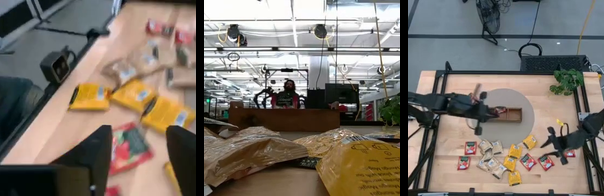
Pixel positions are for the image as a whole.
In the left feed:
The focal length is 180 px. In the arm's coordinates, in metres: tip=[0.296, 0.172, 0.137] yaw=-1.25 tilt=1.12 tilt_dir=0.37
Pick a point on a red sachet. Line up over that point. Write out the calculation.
Red sachet: at (129, 147)
Spot straight below the gripper: (141, 194)
Error right in the picture: about -0.012 m
Error up in the picture: about 0.060 m
Picture right, in the arm's axes = (cos(yaw), sin(yaw)) = (cos(-1.25), sin(-1.25)) = (0.315, -0.949)
Picture up, in the arm's axes = (-sin(yaw), cos(yaw)) = (0.949, 0.315)
Move = error right * picture right + error up * picture up = -0.012 * (0.315, -0.949) + 0.060 * (0.949, 0.315) = (0.053, 0.030) m
Goal = tip + move = (0.296, 0.172) + (0.053, 0.030) = (0.349, 0.202) m
Length of the move = sqrt(0.053^2 + 0.030^2) = 0.061 m
Lined up before moving (within 0.02 m)? 0.061 >= 0.02, so no
